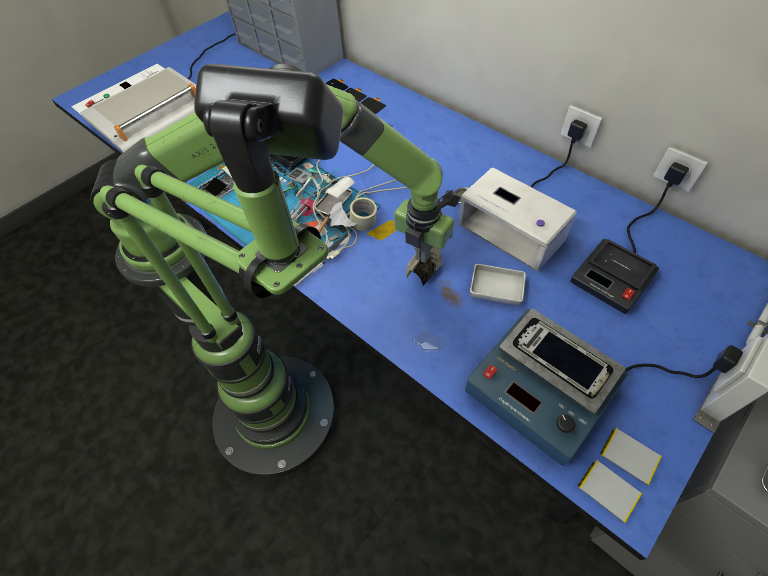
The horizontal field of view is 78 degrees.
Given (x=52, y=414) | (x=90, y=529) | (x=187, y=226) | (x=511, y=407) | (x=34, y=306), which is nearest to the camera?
(x=187, y=226)

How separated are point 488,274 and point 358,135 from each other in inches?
18.39

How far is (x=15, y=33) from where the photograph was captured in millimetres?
1875

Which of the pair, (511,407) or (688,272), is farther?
(688,272)

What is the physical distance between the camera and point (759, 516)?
79.4 centimetres

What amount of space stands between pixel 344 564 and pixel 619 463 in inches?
37.36

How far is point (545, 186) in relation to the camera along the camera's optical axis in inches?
47.04

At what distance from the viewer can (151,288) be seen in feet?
6.635

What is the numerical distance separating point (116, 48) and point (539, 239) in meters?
2.189

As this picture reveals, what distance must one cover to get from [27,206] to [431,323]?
2225mm

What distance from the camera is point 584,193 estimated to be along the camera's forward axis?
1.175 m

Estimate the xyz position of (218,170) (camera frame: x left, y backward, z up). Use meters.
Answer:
(0.446, -1.282, 0.317)

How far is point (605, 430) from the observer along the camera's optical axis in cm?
84.6

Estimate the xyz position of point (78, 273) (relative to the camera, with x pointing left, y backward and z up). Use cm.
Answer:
(134.1, -208.8, 6.4)

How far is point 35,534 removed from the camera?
1497 millimetres

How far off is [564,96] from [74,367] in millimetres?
1917

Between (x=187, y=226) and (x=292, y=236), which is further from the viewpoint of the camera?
(x=187, y=226)

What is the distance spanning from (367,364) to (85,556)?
3.463ft

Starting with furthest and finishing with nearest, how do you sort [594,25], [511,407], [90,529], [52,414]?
[52,414], [90,529], [594,25], [511,407]

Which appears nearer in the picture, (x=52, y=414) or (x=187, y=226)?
(x=187, y=226)

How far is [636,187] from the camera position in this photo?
1157mm

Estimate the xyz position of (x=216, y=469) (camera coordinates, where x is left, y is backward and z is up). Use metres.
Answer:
(0.558, -1.584, -0.604)

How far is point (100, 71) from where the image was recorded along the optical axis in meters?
2.175
